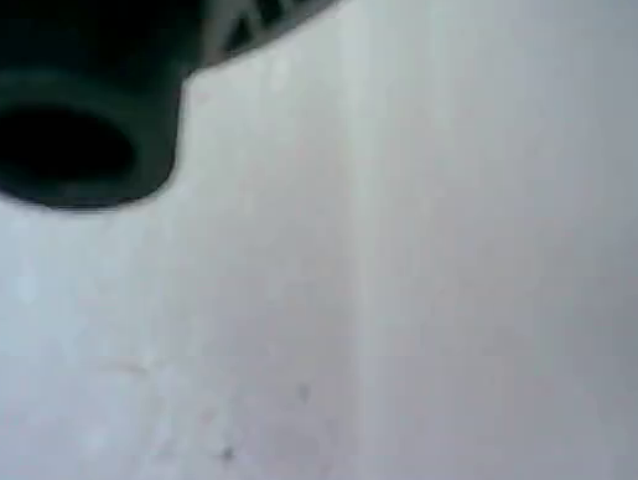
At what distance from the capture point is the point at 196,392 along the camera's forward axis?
0.749 feet

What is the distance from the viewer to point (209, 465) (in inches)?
9.00

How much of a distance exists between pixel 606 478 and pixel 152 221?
20.5 centimetres

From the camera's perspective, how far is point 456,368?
0.730 feet

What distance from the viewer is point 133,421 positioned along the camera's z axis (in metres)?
0.230

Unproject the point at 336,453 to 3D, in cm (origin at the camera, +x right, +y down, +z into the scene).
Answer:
(0.7, 8.5, 22.6)

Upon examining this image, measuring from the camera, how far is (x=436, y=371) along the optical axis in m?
0.223

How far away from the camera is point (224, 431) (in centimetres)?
22.8

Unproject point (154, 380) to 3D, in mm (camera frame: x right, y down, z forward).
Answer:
(-66, 56, 229)

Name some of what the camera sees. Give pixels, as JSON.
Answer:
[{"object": "black sleeve", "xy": [57, 144]}]

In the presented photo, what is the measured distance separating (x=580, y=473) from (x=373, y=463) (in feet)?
0.265

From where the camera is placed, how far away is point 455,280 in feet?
0.726

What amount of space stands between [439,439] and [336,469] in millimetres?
42

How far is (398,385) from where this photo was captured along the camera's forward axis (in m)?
0.224

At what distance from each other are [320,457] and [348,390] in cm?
2.9
